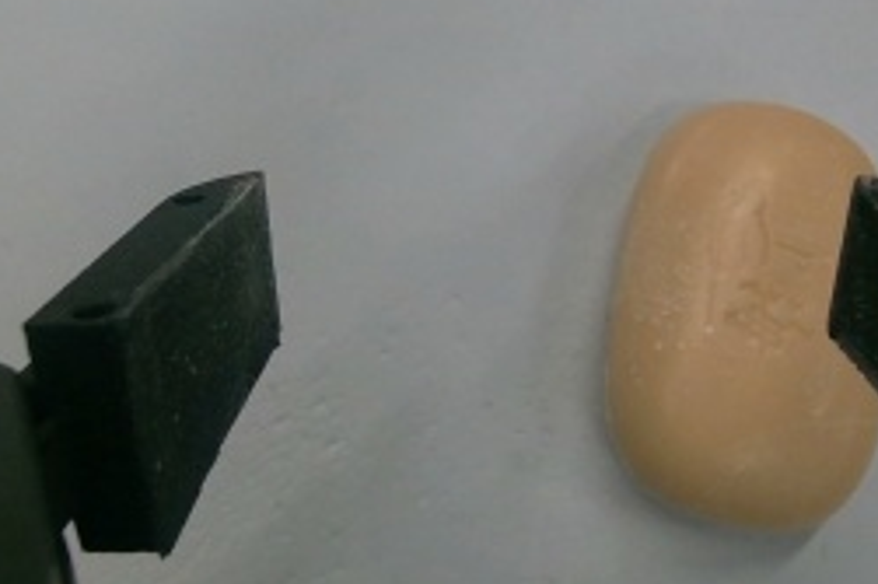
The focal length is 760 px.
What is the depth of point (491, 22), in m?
0.201
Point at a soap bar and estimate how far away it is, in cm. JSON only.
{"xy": [739, 403], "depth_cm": 14.5}
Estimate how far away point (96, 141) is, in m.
0.183
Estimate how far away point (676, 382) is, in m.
0.146
